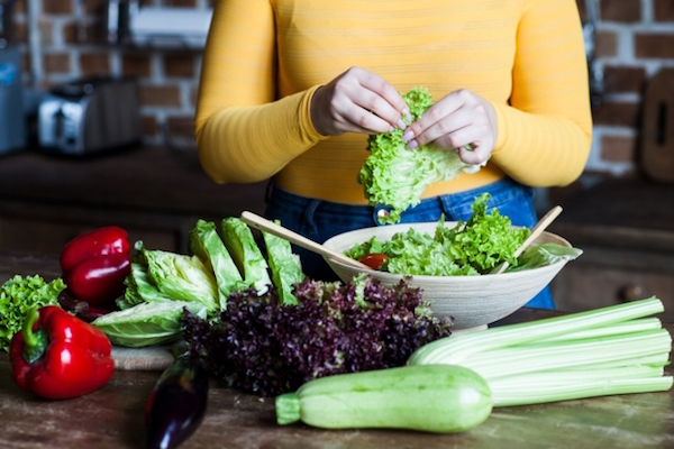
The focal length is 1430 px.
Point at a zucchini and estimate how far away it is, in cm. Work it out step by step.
Pixel: (392, 399)
Edge pixels: (275, 403), (489, 396)
Size in pixels = sqrt((489 - 275)^2 + (403 - 396)^2) = 214 px
True size ≈ 18.7 cm
Depth = focal length * true size / size in pixels = 1430 * 18.7 / 214 = 125.0 cm
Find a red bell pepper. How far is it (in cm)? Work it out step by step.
Pixel: (60, 355)
Edge pixels: (10, 344), (114, 367)
Size in pixels = sqrt((114 - 10)^2 + (367 - 344)^2) = 107 px
True size ≈ 9.8 cm
Depth = focal length * true size / size in pixels = 1430 * 9.8 / 107 = 131.0 cm
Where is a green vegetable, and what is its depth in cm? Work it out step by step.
Pixel: (563, 356)
Edge pixels: (408, 363), (671, 347)
Size in pixels = sqrt((671 - 408)^2 + (363 - 347)^2) = 263 px
True size ≈ 24.6 cm
Depth = focal length * true size / size in pixels = 1430 * 24.6 / 263 = 133.8 cm
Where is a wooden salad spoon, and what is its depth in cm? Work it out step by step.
Pixel: (297, 239)
Edge pixels: (242, 214), (371, 269)
Size in pixels = sqrt((371 - 242)^2 + (269 - 214)^2) = 140 px
True size ≈ 14.1 cm
Depth = focal length * true size / size in pixels = 1430 * 14.1 / 140 = 144.0 cm
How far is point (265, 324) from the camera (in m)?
1.316
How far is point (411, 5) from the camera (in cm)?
172.7
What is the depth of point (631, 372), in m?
1.349
